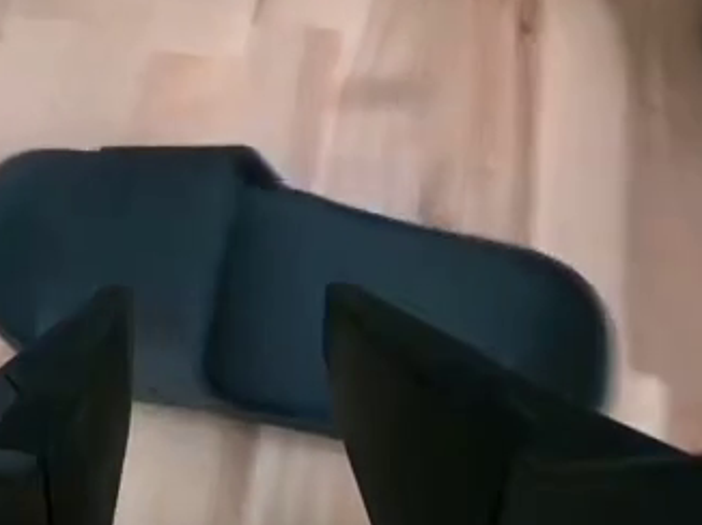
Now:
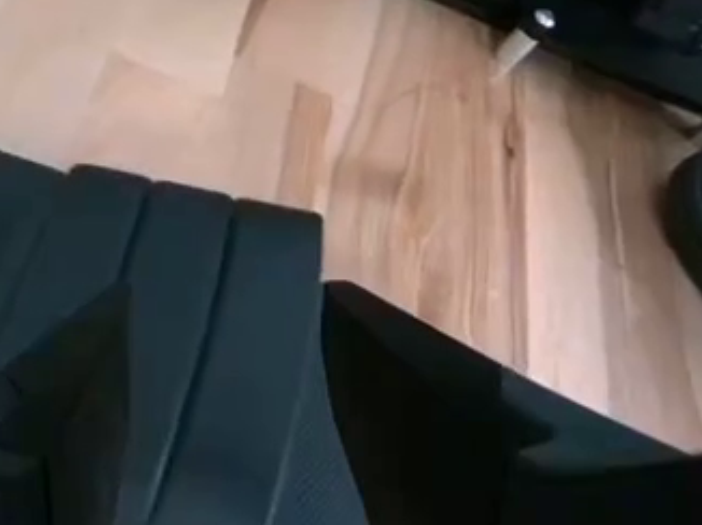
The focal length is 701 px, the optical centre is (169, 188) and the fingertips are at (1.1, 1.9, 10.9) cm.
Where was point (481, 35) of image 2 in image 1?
out of view
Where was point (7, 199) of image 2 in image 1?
[64, 182]
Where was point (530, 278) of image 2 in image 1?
[542, 146]
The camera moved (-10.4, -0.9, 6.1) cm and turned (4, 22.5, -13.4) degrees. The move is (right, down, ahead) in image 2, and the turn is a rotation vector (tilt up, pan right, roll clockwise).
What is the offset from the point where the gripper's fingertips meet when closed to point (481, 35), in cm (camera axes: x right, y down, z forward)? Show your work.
In image 1: out of view, so can't triangulate
Depth ~ 32.4 cm
Right of the camera = (x - centre x) * depth / focal length = (481 - 169) * 32.4 / 701 = 14.4 cm
Down from the camera = (y - centre y) * depth / focal length = (35 - 188) * 32.4 / 701 = -7.1 cm
From the fingertips = (right, down, depth) - fingertips = (14.4, -7.1, 32.4) - (1.1, 1.9, 10.9) = (13.3, -9.0, 21.5) cm
Would the fingertips close on that exact spot? no
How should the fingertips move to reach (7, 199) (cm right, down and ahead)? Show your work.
In image 1: (64, 182)
Lens distortion: small
Corrected for the turn = (64, 182) rotated by (-4, -22.5, 13.4) degrees = (-251, 170)
Disparity in x = -251 - 7 = -258 px
Pixels from centre = -251 - 169 = -420 px
Depth = (focal length * move right - pixels from centre * move ahead) / disparity = (701 * (-10.4) - (-420) * 6.1) / (-258) = (-7290.4 - (-2562)) / (-258) = -4728.4 / (-258) = 18.3 cm
Right of the camera = (x - centre x) * depth / focal length = (7 - 169) * 18.3 / 701 = -4.2 cm
Down from the camera = (y - centre y) * depth / focal length = (199 - 188) * 18.3 / 701 = 0.3 cm
From the fingertips = (right, down, depth) - fingertips = (-4.2, 0.3, 18.3) - (1.1, 1.9, 10.9) = (-5.3, -1.6, 7.4) cm
Would the fingertips close on that exact spot? no
